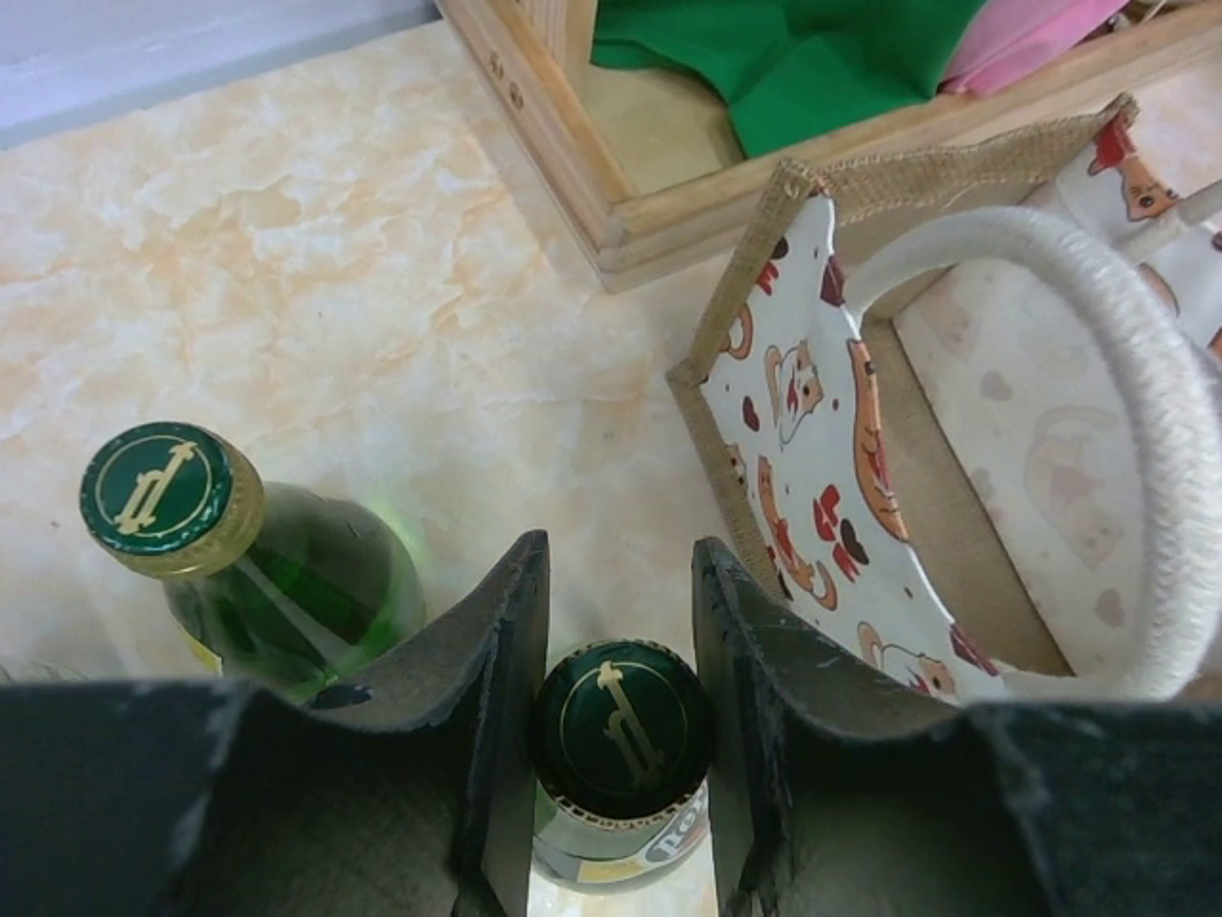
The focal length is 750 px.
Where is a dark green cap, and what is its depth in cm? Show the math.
Pixel: (621, 726)
Edge pixels: (623, 640), (623, 820)
Size in the image = 820 - 640 = 180 px
True size ≈ 2.5 cm
Distance from the camera = focal length * true size / size in the image = 750 * 2.5 / 180 = 10.4 cm
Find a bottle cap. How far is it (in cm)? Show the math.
Pixel: (172, 497)
Edge pixels: (103, 445), (240, 555)
Size in the image = sqrt((240 - 103)^2 + (555 - 445)^2) = 176 px
True size ≈ 3.0 cm
Distance from the camera = focal length * true size / size in the image = 750 * 3.0 / 176 = 12.8 cm
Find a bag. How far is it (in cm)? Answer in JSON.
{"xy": [783, 390], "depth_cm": 26.6}
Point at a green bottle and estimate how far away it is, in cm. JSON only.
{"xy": [291, 583], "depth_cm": 17.0}
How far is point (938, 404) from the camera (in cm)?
36.9
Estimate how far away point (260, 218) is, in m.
0.358
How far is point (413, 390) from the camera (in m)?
0.341
